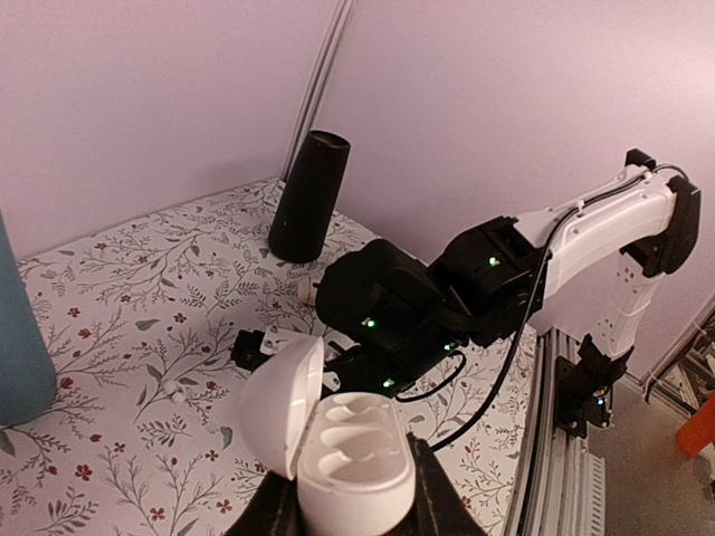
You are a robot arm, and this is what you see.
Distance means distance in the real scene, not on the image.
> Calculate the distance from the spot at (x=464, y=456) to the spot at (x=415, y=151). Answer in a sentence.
The distance separating the spot at (x=464, y=456) and the spot at (x=415, y=151) is roughly 60.5 centimetres.
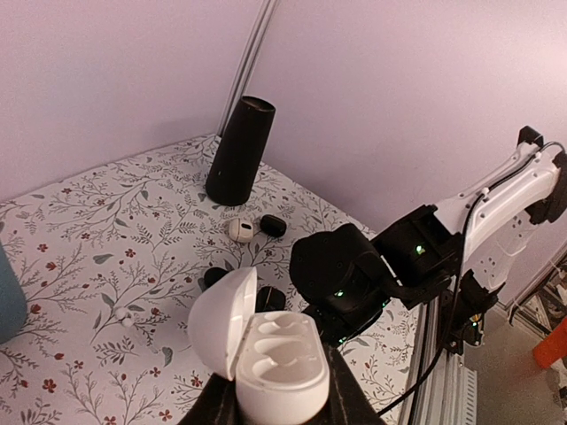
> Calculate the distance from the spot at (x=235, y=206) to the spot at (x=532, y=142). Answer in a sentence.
The distance separating the spot at (x=235, y=206) and the spot at (x=532, y=142) is roughly 53.8 centimetres.
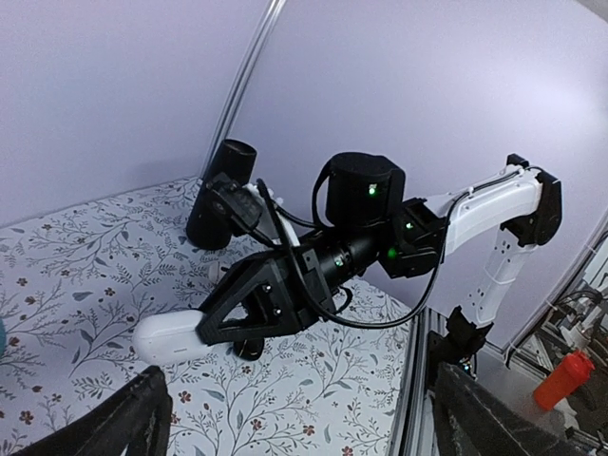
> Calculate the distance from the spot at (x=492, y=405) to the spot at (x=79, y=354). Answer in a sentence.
The distance separating the spot at (x=492, y=405) and the spot at (x=79, y=354) is roughly 42.7 centimetres.
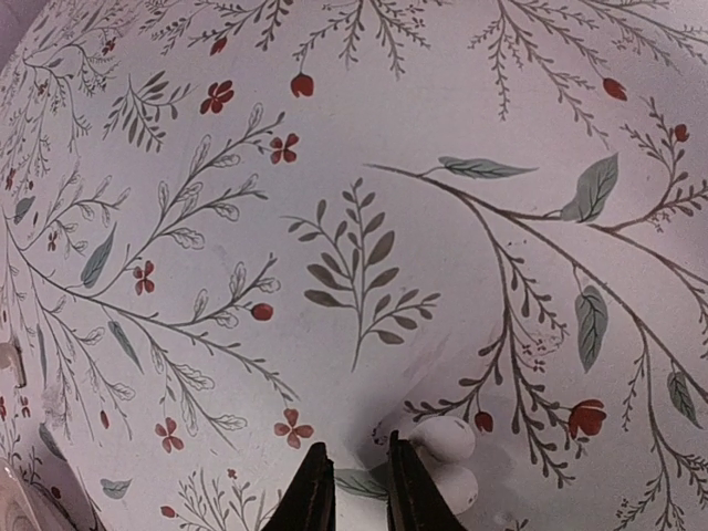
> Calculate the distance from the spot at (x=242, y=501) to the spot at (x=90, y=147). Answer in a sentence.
The distance separating the spot at (x=242, y=501) and the spot at (x=90, y=147) is roughly 18.6 centimetres.
